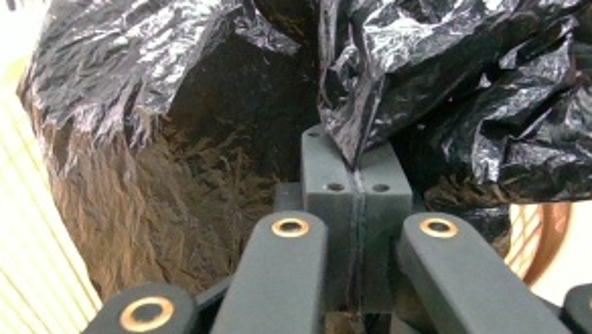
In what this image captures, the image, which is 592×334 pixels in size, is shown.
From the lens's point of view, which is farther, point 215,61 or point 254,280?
point 215,61

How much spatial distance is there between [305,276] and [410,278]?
0.022m

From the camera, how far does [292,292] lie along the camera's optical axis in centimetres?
6.2

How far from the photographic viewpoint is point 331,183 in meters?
0.092

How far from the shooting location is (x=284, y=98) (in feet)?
0.440

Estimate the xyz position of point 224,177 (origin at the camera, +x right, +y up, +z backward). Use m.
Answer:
(-0.023, -0.003, -0.142)

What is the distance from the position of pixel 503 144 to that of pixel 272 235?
62 millimetres

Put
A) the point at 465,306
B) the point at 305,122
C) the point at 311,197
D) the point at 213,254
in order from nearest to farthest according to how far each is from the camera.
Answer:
1. the point at 465,306
2. the point at 311,197
3. the point at 305,122
4. the point at 213,254

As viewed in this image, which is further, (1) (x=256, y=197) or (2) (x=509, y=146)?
(1) (x=256, y=197)

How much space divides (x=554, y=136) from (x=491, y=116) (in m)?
0.017

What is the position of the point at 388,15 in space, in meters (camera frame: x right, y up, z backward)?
(0.021, 0.035, -0.100)

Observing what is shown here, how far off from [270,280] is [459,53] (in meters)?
0.066

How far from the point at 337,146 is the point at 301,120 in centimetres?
3.0

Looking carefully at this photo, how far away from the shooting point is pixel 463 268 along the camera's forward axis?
0.067 metres

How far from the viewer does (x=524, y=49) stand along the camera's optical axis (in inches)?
4.05

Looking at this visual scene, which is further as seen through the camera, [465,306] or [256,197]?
[256,197]

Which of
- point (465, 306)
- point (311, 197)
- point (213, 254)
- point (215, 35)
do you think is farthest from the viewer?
point (213, 254)

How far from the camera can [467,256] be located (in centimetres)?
7.0

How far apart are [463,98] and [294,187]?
0.156 ft

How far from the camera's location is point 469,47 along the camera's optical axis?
9.6 cm

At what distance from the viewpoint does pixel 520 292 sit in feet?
0.200

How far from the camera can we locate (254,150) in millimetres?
139

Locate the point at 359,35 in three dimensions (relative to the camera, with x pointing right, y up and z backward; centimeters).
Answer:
(1.5, 3.0, -10.0)
